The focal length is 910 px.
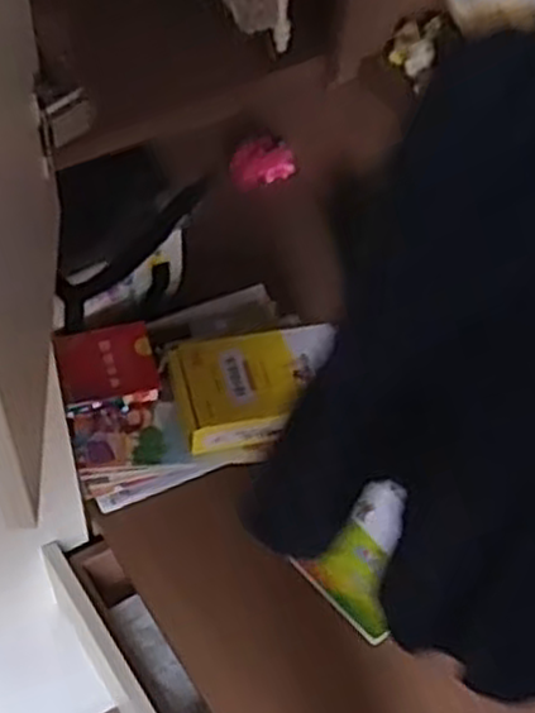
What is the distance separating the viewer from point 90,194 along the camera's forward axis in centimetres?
116.5

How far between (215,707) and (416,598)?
61.9 centimetres

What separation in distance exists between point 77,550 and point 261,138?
69.2 cm

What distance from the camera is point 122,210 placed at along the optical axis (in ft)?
3.938

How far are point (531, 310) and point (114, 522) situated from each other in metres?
0.761

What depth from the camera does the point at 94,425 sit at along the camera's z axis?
3.572ft

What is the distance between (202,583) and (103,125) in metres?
0.521

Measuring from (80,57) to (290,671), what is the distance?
0.693m

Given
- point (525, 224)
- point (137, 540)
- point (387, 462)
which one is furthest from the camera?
point (137, 540)

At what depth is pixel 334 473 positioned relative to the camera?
17.07 inches

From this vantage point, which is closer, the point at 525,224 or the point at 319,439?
the point at 525,224

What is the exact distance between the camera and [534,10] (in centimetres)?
33.2

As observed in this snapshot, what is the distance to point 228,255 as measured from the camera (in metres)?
1.477

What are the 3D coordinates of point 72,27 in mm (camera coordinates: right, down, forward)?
(-206, -336, 1017)

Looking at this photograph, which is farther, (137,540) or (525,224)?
(137,540)

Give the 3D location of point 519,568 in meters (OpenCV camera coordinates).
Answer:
(0.106, 0.090, 0.381)

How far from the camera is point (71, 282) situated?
1034 mm

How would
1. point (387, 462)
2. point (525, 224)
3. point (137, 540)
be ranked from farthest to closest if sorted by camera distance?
point (137, 540)
point (387, 462)
point (525, 224)

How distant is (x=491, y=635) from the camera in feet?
1.252

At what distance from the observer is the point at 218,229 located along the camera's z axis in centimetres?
146.8

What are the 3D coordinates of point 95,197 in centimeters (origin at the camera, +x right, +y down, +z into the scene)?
(-21.6, -19.0, 117.1)

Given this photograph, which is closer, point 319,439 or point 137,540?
point 319,439

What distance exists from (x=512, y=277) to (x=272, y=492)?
155mm
